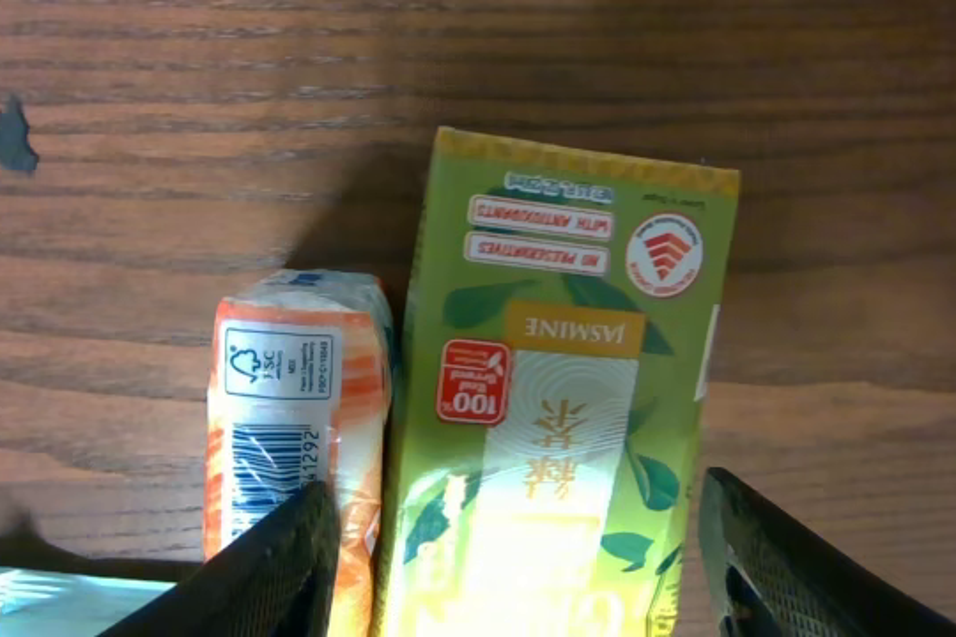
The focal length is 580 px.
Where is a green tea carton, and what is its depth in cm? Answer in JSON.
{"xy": [572, 245], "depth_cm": 9.8}
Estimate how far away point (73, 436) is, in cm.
14.0
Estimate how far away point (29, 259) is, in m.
0.133
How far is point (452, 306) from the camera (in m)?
0.098
